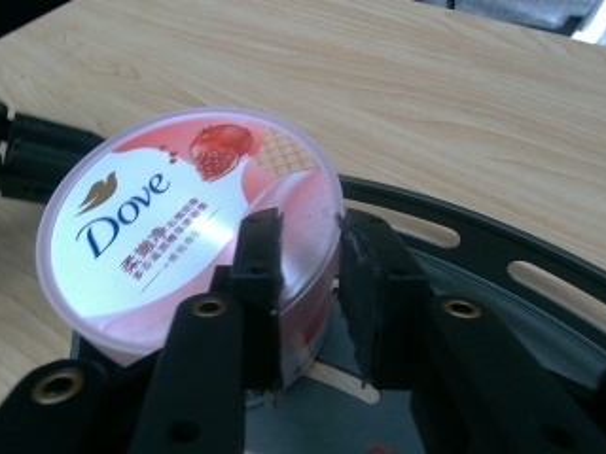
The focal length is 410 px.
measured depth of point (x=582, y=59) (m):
0.288
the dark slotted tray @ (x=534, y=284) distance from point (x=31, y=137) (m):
0.220
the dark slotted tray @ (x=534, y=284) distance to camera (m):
0.174
